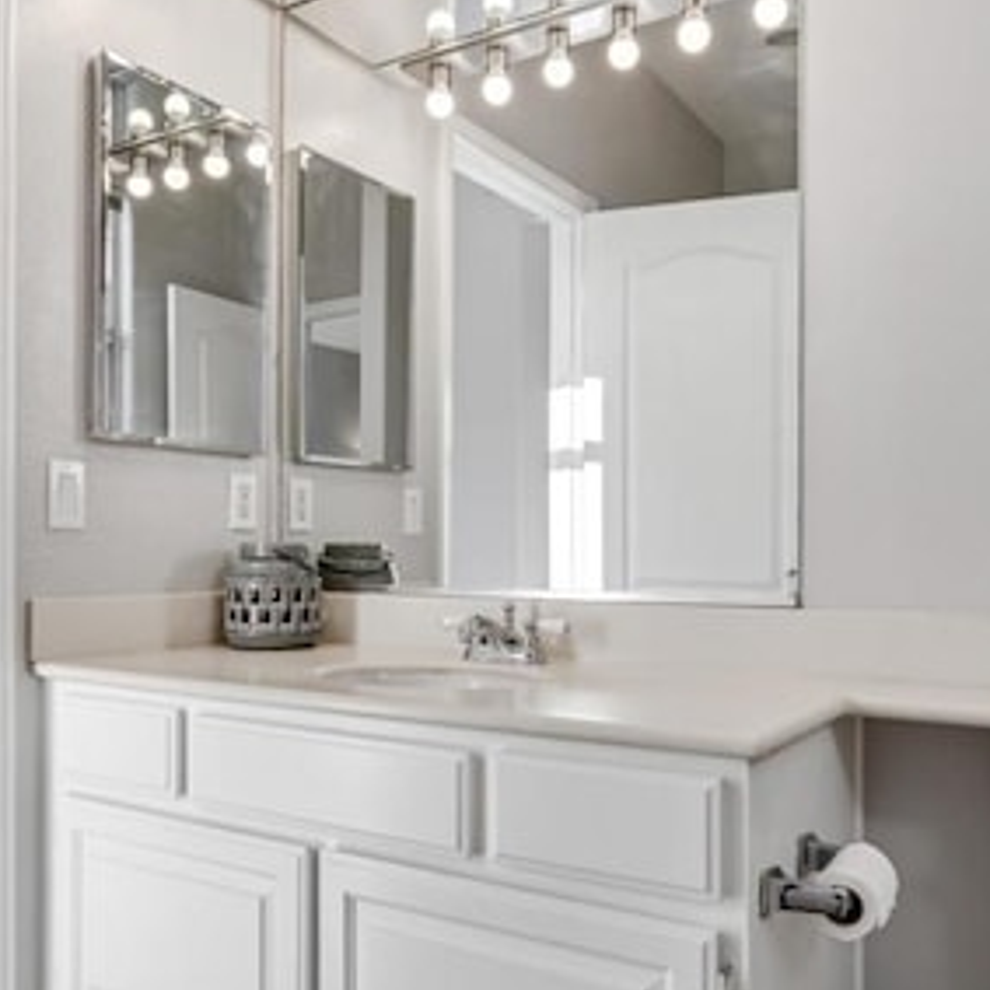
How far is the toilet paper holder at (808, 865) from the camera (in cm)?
116.4
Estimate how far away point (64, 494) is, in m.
1.73
